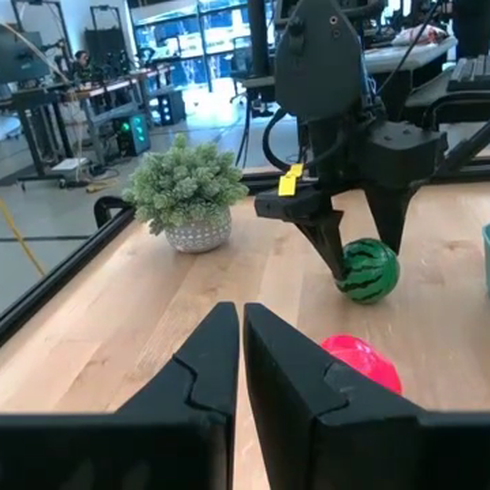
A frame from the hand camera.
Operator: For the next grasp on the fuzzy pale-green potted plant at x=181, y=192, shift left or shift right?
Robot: Left
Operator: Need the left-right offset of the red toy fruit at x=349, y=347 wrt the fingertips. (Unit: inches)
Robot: 4 in to the right
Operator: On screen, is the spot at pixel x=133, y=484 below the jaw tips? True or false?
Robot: True
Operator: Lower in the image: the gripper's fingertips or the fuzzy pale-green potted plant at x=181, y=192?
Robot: The gripper's fingertips
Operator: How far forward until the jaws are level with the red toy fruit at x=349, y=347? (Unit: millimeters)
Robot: 168 mm
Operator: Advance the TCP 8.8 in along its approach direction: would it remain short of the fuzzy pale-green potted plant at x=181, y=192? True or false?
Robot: True
